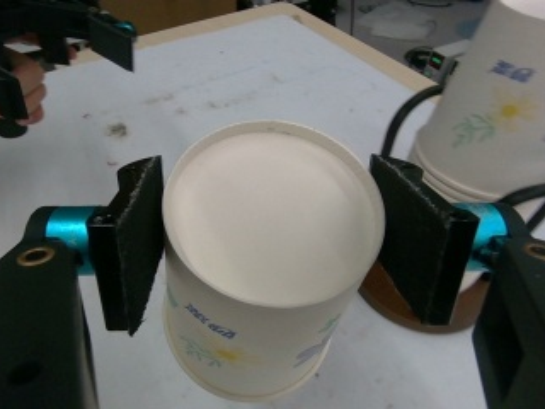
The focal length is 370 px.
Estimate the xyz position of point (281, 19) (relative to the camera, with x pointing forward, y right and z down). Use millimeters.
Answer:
(602, 14, -300)

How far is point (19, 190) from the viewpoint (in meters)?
0.33

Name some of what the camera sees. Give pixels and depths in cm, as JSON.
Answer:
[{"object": "white paper cup", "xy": [271, 256], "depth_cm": 8.5}]

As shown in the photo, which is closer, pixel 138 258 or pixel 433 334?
pixel 138 258

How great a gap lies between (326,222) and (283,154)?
0.02 metres

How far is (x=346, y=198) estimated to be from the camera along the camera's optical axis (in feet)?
0.31

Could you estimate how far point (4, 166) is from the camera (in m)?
0.35

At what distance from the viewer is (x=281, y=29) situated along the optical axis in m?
0.57

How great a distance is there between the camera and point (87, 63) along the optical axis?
0.49m

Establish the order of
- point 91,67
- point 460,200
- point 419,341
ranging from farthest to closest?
point 91,67 > point 419,341 > point 460,200

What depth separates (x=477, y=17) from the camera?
2321mm

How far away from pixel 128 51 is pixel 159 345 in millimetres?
191

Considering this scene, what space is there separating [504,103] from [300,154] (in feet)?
0.40

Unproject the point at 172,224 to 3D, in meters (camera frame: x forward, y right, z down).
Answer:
(0.086, -0.024, 0.005)

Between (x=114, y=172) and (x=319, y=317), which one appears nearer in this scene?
(x=319, y=317)

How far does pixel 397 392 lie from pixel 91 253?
0.722 ft

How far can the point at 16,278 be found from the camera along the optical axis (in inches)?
2.22

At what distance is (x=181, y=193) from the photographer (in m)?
0.09
